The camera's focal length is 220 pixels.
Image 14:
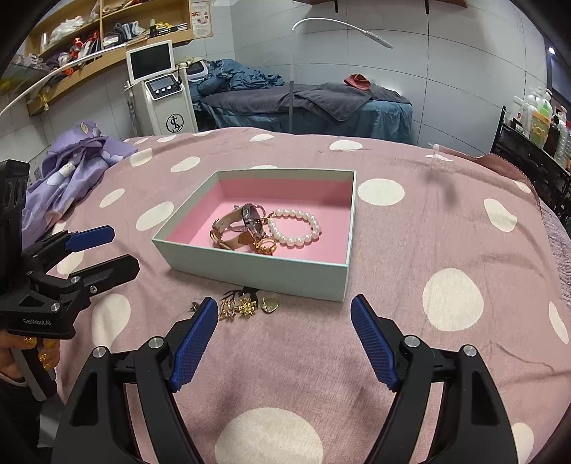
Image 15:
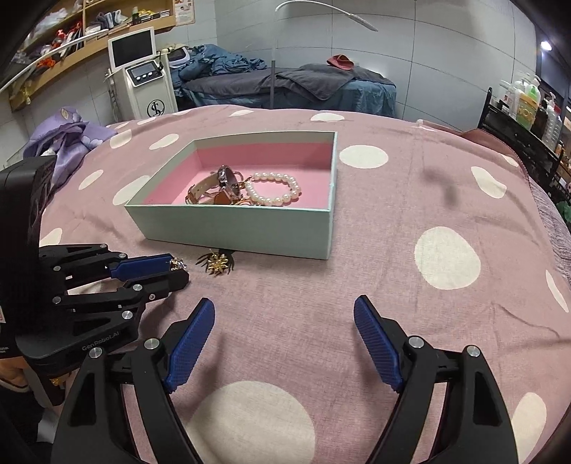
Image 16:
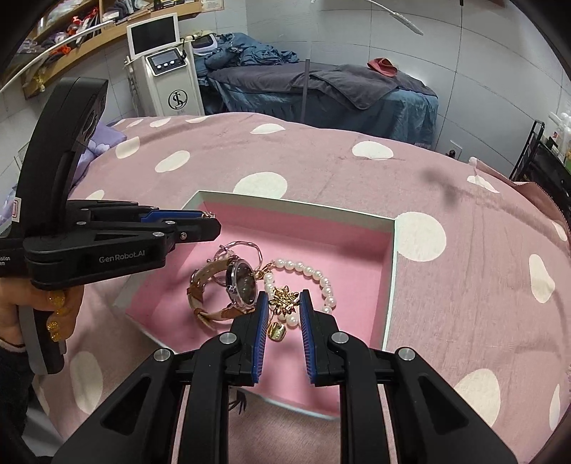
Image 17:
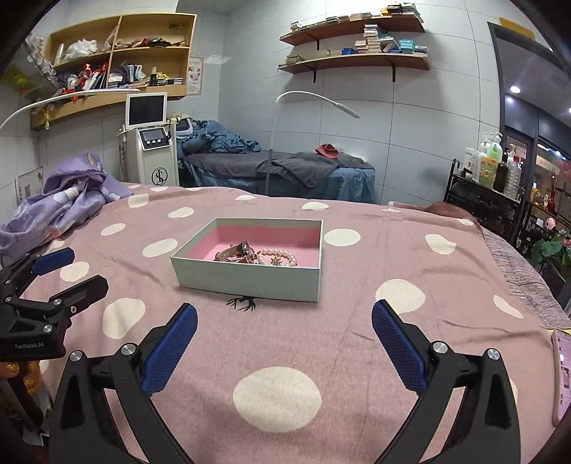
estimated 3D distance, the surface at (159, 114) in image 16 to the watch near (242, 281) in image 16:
1.389 m
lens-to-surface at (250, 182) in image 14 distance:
0.296 m
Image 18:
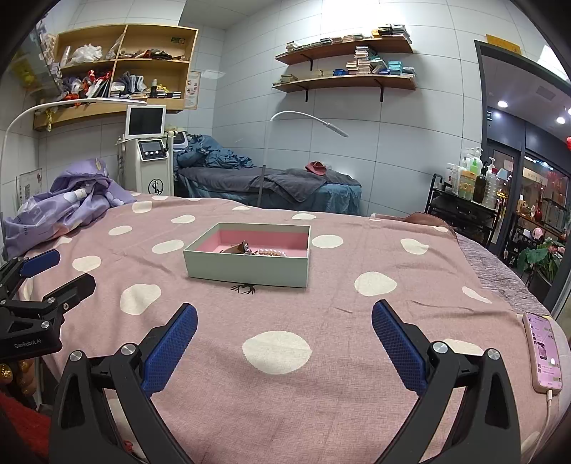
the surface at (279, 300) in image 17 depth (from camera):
0.260 m
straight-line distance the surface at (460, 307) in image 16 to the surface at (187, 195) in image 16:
0.342 m
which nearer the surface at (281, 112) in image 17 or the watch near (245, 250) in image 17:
the watch near (245, 250) in image 17
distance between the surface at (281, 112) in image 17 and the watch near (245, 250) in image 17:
1.912 m
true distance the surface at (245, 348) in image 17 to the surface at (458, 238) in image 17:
0.444 m
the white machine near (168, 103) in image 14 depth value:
1.078 m
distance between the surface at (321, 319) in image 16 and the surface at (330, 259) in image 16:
0.111 m
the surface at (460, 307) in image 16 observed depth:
0.142 m
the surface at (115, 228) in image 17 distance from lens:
0.420 m
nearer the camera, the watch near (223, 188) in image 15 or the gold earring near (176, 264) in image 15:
the gold earring
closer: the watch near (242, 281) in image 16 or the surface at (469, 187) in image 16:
the watch near (242, 281) in image 16
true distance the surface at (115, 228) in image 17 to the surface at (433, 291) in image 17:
0.650 m
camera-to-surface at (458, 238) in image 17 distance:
0.350 m
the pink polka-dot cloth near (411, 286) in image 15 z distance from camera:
0.137 m
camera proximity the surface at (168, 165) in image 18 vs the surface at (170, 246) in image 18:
the surface at (170, 246) in image 18
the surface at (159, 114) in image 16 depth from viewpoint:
1.018 m
